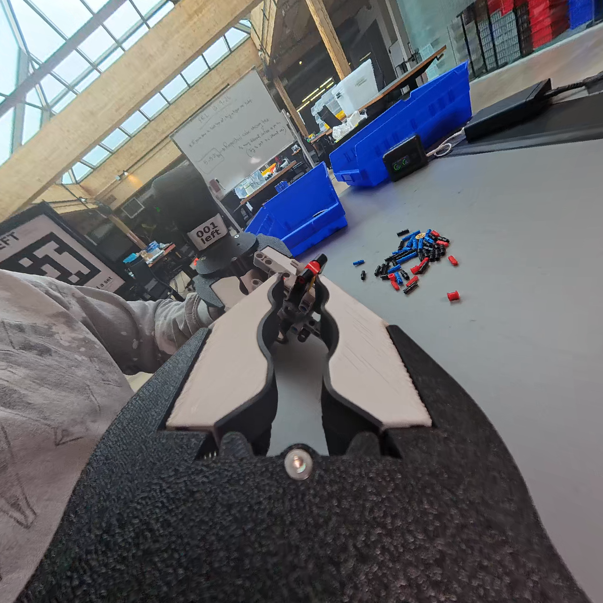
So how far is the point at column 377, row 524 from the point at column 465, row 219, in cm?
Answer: 34.2
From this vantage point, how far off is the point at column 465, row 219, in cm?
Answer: 30.0
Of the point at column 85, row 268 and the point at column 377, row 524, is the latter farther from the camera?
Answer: No
